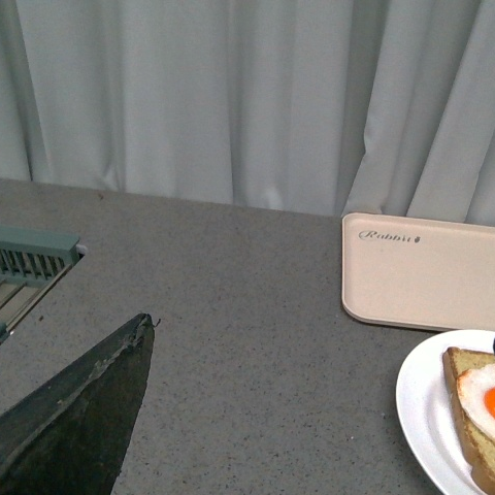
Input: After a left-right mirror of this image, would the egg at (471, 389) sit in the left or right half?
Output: left
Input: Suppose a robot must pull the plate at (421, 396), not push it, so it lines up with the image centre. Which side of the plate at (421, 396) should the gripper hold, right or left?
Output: left
